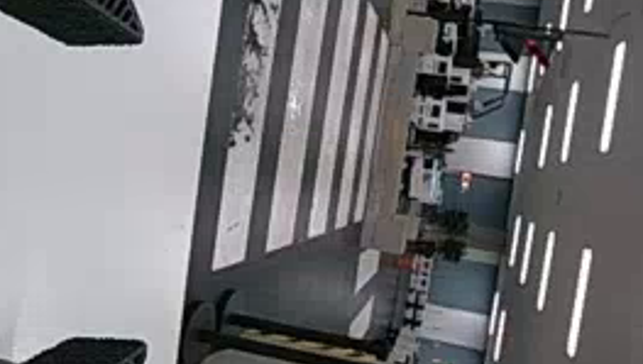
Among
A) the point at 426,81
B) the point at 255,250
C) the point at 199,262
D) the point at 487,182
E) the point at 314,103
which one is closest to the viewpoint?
the point at 199,262

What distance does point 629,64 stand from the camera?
18.245 feet

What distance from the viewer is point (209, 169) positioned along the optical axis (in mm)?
2450

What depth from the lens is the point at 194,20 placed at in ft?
2.254

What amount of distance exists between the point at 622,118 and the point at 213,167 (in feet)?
15.789

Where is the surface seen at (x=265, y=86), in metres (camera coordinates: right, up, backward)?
(-0.308, 0.526, -2.949)

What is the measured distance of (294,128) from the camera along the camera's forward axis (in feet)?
11.564

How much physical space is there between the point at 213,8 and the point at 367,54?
4823 millimetres

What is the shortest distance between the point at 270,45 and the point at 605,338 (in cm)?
419.7

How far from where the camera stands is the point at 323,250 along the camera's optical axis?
4.886 m

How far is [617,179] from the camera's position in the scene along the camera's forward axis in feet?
17.611

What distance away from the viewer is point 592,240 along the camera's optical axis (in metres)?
5.905

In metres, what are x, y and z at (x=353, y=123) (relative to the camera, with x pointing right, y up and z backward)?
(0.313, 0.574, -5.203)

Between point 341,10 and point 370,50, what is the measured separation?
130.4 cm

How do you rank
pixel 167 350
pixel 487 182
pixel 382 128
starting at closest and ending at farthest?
1. pixel 167 350
2. pixel 382 128
3. pixel 487 182

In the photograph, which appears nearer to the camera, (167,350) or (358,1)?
(167,350)

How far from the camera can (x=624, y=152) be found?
17.263ft

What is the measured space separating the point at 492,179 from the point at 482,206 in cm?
71.9

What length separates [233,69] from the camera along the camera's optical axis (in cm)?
253.8

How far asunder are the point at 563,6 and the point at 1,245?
459.79 inches

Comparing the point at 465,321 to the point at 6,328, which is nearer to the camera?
the point at 6,328

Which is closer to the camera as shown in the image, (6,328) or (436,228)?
(6,328)

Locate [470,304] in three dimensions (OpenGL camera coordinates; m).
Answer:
(3.737, -3.065, -13.148)
